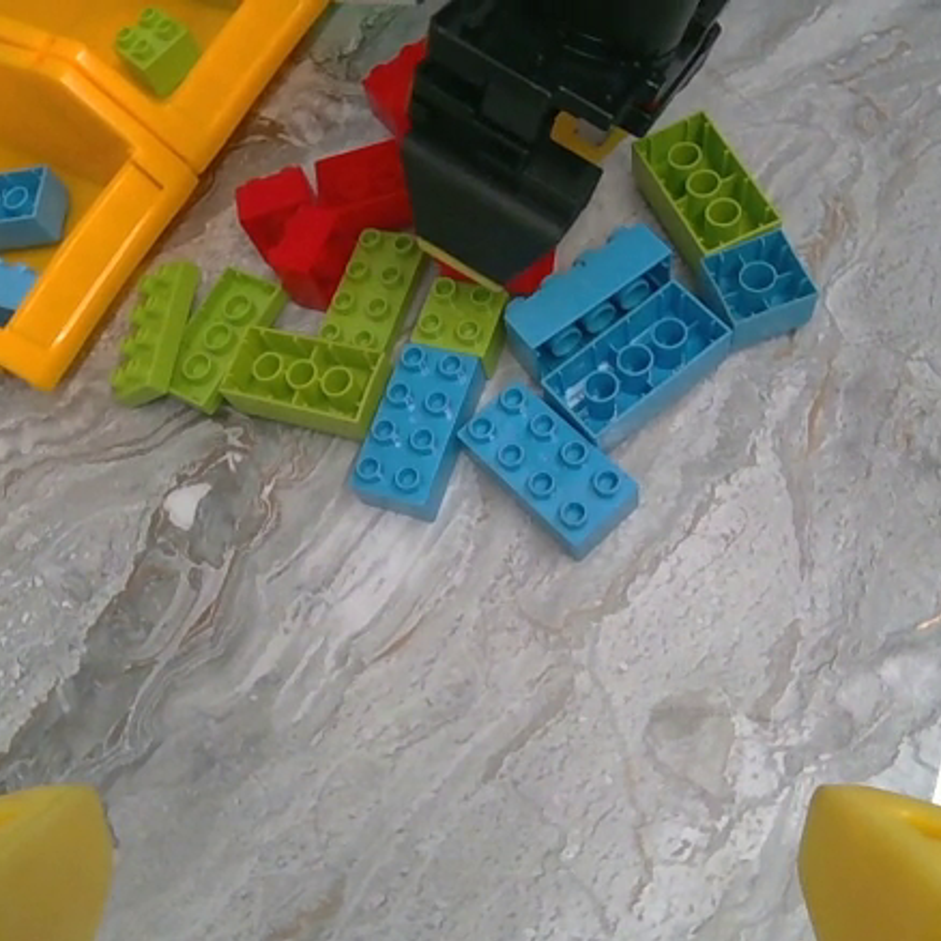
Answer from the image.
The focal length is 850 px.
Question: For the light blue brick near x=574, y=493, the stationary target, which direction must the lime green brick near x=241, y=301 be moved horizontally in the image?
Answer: right

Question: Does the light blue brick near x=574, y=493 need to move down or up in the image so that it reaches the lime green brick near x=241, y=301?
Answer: up

